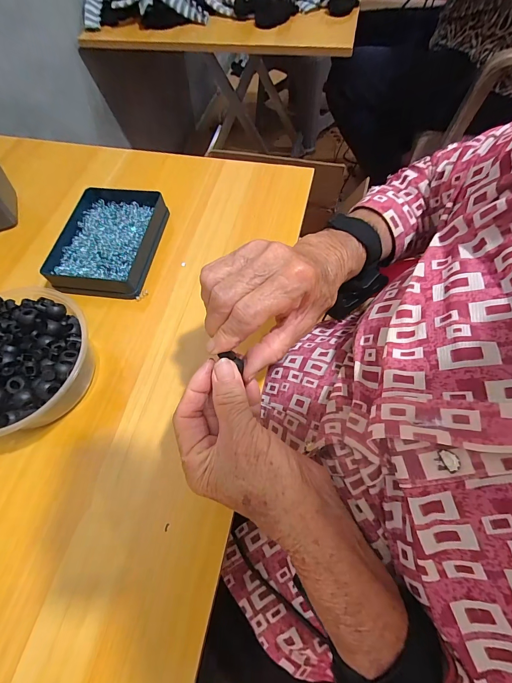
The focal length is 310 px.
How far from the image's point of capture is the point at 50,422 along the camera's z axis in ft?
0.998

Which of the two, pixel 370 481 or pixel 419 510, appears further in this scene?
pixel 370 481

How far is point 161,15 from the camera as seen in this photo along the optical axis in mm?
663

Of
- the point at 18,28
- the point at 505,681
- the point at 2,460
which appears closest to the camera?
the point at 505,681

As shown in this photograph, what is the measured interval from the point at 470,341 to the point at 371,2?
1.673 metres

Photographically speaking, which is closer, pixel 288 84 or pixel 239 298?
pixel 239 298

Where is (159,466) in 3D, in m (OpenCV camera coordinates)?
(-0.087, 0.114, 0.284)

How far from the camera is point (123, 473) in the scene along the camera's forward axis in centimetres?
28.3

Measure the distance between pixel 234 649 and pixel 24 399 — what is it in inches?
11.41

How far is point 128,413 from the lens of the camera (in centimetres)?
30.9

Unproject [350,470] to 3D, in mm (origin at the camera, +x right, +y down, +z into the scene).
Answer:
(68, 93, 226)

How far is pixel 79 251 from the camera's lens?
0.386 meters

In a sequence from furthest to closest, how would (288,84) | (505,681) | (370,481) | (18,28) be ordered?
(288,84), (18,28), (370,481), (505,681)

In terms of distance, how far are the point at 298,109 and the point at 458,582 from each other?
1754mm

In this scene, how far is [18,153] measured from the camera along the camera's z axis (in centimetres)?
50.8

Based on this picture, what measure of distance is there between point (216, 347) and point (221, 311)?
0.089 feet

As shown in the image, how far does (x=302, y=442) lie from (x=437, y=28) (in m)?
0.978

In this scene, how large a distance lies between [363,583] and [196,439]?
12.8cm

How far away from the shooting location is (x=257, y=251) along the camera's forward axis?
0.727 feet

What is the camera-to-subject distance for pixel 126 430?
0.984 feet

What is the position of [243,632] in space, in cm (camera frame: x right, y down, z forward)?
(-1.1, 26.0, 28.0)

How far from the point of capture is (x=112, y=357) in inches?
13.23
